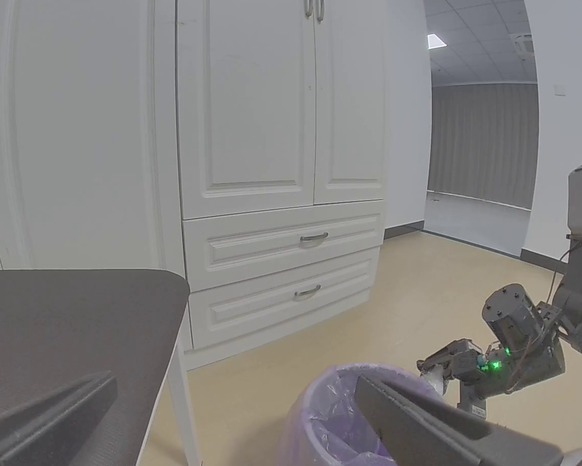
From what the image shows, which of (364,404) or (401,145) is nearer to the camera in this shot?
(364,404)

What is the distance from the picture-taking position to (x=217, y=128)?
0.56 m

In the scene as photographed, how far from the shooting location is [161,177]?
50.5cm

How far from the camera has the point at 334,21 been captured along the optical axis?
0.71 meters

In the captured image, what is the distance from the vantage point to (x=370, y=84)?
862 millimetres

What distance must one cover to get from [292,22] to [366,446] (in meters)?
0.98

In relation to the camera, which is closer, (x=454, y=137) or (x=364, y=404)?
(x=364, y=404)

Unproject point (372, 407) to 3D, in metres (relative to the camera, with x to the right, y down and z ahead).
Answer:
(0.031, 0.059, 0.080)

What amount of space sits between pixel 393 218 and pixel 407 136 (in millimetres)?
693

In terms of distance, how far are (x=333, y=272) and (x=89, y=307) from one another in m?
0.82

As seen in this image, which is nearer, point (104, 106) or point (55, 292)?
point (55, 292)

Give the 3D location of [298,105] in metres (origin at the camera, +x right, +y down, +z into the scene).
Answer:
(0.029, -0.347, 0.690)

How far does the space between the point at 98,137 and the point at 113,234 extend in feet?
0.66

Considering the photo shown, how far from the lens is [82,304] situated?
0.20 metres

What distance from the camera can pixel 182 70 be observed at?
0.48m

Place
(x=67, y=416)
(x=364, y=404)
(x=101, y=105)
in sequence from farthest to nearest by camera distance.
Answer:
(x=101, y=105) > (x=364, y=404) > (x=67, y=416)

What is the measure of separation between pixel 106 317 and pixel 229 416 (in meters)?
0.51

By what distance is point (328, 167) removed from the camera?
0.81m

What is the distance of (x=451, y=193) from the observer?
5.85 m

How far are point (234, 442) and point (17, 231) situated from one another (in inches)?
25.13

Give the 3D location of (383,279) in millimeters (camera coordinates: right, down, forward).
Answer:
(506, 246, 1413)

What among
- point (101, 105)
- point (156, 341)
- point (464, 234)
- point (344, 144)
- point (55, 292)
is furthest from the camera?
point (464, 234)

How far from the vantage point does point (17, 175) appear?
12.44 inches
